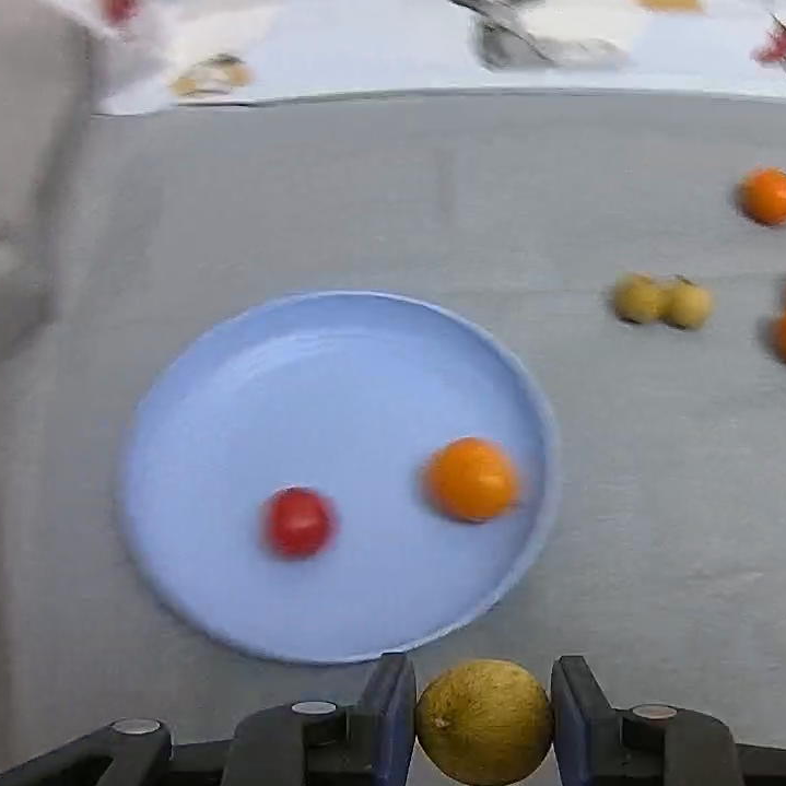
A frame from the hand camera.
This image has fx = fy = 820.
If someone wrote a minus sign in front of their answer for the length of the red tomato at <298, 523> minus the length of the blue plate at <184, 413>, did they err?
no
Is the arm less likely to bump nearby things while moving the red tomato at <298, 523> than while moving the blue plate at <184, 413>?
yes
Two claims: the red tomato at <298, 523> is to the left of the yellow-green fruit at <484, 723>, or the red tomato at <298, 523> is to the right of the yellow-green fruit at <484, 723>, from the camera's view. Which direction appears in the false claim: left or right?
right
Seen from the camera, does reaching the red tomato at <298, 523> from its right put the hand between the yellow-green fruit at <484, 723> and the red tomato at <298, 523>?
yes
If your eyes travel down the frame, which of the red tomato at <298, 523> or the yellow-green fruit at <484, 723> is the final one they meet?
the yellow-green fruit
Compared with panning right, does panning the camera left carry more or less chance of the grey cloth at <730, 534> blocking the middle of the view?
less
